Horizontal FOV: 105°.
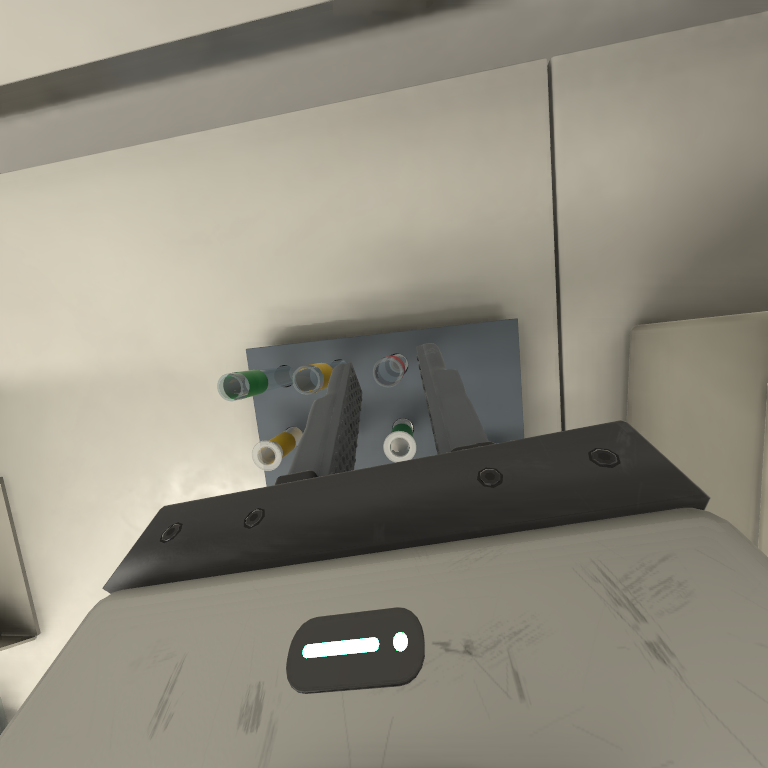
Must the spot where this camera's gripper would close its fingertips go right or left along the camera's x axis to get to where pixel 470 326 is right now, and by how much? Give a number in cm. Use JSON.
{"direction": "right", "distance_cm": 6.1}

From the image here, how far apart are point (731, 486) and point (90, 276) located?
0.510 metres

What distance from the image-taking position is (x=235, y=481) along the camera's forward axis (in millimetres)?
289

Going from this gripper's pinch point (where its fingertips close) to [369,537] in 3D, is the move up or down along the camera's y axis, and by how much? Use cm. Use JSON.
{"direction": "down", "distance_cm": 3.5}

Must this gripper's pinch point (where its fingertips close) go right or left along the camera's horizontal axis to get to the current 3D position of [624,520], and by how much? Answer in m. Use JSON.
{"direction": "right", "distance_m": 0.035}

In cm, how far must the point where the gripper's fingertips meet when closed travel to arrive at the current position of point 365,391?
7.9

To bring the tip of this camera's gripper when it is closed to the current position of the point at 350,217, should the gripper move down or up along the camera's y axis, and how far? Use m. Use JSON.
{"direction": "up", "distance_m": 0.133}

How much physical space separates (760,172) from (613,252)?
107 mm

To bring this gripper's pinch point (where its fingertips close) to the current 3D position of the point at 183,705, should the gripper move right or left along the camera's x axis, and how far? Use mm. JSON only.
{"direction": "left", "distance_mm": 29}

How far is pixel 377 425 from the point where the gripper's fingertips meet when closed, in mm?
88

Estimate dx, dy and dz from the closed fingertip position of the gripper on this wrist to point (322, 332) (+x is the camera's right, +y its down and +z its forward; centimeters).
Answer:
(-5.7, -3.9, 10.9)

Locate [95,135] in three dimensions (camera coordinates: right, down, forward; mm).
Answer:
(-309, -266, 314)

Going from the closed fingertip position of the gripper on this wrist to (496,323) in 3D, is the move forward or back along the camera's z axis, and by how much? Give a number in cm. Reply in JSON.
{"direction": "forward", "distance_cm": 6.0}

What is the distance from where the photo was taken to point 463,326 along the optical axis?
0.706ft

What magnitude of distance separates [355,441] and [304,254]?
0.199 m

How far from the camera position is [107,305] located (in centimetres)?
28.2

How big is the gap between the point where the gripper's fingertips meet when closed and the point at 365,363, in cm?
7.6

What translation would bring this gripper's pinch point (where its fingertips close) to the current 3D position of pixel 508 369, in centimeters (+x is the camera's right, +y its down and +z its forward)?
(8.9, -0.4, 6.3)

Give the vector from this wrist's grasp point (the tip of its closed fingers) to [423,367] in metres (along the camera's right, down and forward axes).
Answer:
(0.015, 0.000, -0.027)

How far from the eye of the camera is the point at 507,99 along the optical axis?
0.225 m
